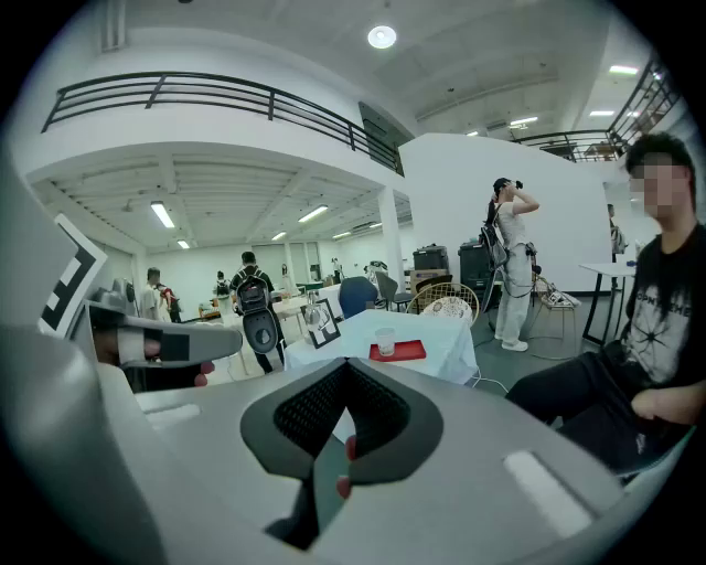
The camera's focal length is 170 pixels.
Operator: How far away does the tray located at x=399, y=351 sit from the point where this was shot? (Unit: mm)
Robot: Approximately 563 mm
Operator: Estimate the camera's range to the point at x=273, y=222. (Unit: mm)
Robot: Approximately 4348 mm
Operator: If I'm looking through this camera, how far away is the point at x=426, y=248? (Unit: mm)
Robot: Approximately 2718 mm
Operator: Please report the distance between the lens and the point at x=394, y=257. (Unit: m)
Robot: Approximately 2.981 m
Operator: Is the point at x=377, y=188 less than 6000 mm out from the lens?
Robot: Yes
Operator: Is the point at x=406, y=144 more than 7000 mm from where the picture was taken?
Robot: No
